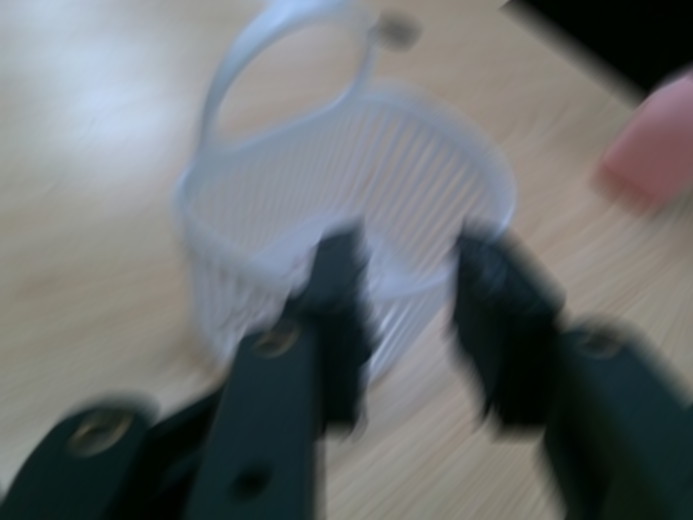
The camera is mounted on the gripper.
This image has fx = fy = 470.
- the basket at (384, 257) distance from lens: 28.0 centimeters
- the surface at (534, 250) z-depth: 34.0 centimeters
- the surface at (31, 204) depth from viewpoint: 24.2 centimeters
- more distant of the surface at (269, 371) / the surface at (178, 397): The surface at (178, 397)
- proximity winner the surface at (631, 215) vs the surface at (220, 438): The surface at (220, 438)
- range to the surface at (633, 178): 41.6 centimeters
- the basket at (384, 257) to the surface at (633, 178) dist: 28.4 centimeters
